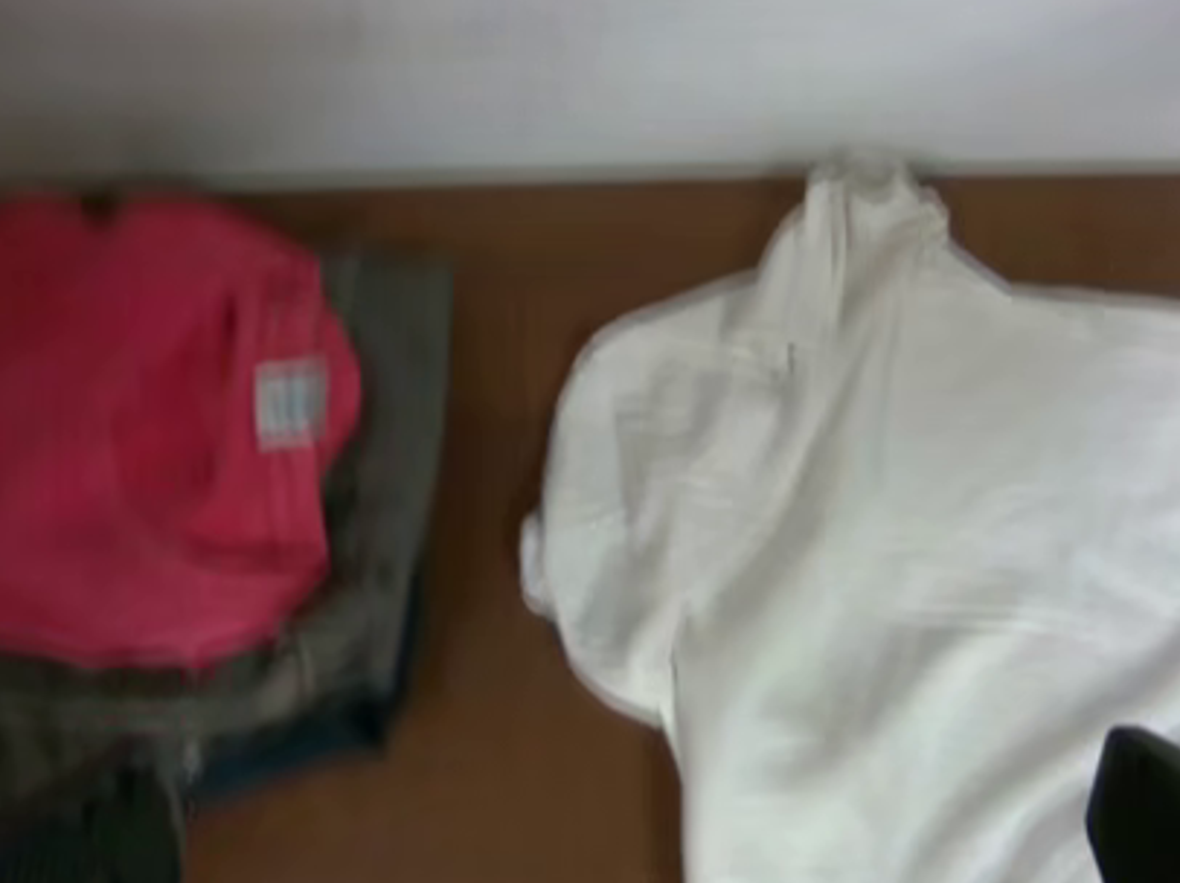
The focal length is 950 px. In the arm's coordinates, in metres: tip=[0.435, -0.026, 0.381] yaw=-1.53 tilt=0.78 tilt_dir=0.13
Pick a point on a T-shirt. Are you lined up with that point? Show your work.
T-shirt: at (966, 518)
Where the gripper would land if lowered straight down: (702, 767)
Offset right in the image ≈ 0.138 m
Offset up in the image ≈ 0.124 m
Image right, in the arm's axes = (cos(yaw), sin(yaw)) = (cos(-1.53), sin(-1.53)) = (0.041, -0.999)
Image up, in the arm's axes = (-sin(yaw), cos(yaw)) = (0.999, 0.041)
Move = offset right × image right + offset up × image up = 0.138 × (0.041, -0.999) + 0.124 × (0.999, 0.041) = (0.130, -0.133) m
Target = tip + move = (0.435, -0.026) + (0.130, -0.133) = (0.565, -0.159) m
Length of the move = √(0.130² + (-0.133)²) = 0.186 m
Lined up (within 0.02 m)? 0.186 ≥ 0.02, so no
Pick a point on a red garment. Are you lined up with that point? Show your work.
Red garment: at (132, 384)
Where the gripper would land if lowered straight down: (702, 767)
Offset right in the image ≈ -0.267 m
Offset up in the image ≈ 0.168 m
Image right, in the arm's axes = (cos(yaw), sin(yaw)) = (cos(-1.53), sin(-1.53)) = (0.041, -0.999)
Image up, in the arm's axes = (-sin(yaw), cos(yaw)) = (0.999, 0.041)
Move = offset right × image right + offset up × image up = -0.267 × (0.041, -0.999) + 0.168 × (0.999, 0.041) = (0.157, 0.274) m
Target = tip + move = (0.435, -0.026) + (0.157, 0.274) = (0.592, 0.248) m
Length of the move = √(0.157² + 0.274²) = 0.316 m
Lined up (within 0.02 m)? 0.316 ≥ 0.02, so no
